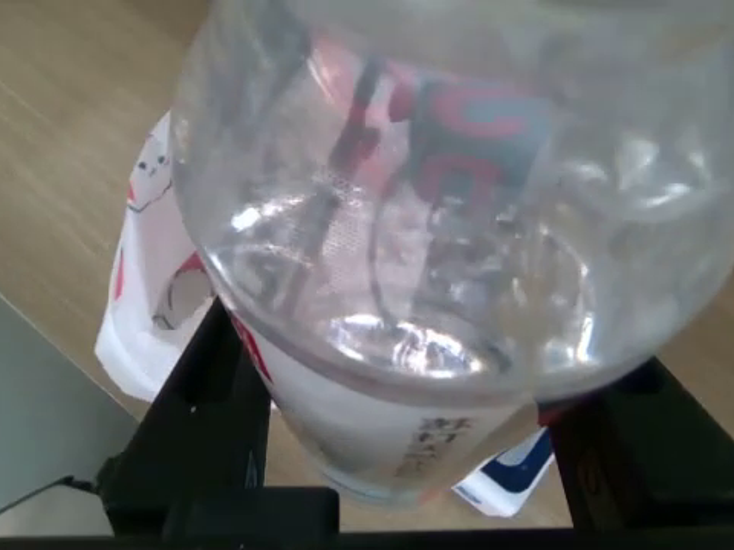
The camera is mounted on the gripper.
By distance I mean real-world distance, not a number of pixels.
The Euclidean distance from the spot at [155, 321] to the spot at [155, 199] measures 3.2 inches.
From where the picture was taken, the spot at [705, 326] is about 14.2 inches away.
The spot at [94, 271] has a depth from the camera of 13.5 inches.
The distance from the camera to the spot at [155, 321] is 12.2 inches.
The distance from the spot at [707, 326] to the spot at [531, 497] is 6.9 inches.
The direct distance between the spot at [705, 326] and the spot at [94, 271] works out to 17.2 inches.
